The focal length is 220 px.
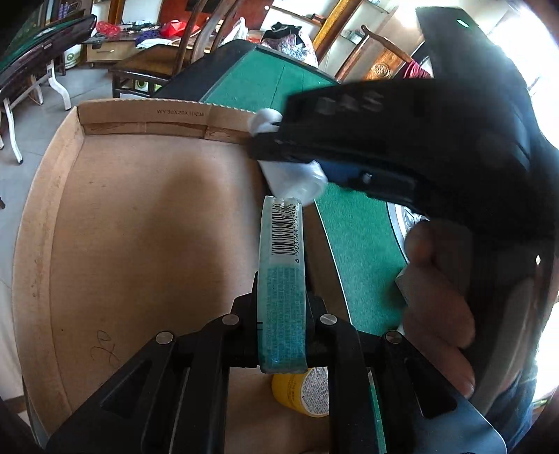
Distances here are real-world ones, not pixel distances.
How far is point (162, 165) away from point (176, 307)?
117mm

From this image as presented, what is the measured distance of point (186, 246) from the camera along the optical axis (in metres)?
0.144

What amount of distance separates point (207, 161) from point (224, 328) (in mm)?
154

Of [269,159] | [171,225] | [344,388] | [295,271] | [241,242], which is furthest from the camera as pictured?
[241,242]

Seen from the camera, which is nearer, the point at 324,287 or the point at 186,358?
the point at 186,358

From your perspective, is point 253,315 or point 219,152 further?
point 219,152

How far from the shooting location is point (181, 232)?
0.146m

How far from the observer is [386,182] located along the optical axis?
0.406 feet

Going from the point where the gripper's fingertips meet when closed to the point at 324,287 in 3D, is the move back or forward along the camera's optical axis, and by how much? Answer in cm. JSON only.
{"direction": "forward", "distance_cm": 2.4}

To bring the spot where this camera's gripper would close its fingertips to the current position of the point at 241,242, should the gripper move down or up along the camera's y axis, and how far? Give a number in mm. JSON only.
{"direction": "up", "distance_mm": 24}

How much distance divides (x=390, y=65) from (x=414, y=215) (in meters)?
1.121

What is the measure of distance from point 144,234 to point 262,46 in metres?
0.576

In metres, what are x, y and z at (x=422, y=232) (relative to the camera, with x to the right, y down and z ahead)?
(0.061, 0.002, 0.076)

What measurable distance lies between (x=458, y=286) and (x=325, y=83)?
54.3 cm

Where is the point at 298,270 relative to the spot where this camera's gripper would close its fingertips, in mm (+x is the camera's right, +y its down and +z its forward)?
(9, -19, -50)

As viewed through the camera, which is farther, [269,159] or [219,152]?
[219,152]

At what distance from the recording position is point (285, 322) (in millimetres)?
72

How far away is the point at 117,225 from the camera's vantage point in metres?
0.124

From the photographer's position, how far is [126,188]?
0.138 m

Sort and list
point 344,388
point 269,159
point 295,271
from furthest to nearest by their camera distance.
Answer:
point 269,159 > point 295,271 > point 344,388

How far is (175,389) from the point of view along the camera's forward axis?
5.4 centimetres

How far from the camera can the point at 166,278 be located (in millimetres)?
128

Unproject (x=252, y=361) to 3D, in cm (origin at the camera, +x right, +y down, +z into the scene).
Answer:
(-0.9, 4.9, 6.8)

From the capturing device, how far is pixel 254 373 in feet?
0.389

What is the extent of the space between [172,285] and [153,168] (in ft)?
0.323

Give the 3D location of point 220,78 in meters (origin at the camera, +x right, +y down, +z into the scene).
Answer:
(-0.088, -0.238, 0.272)

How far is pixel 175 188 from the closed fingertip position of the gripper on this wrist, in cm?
10.9
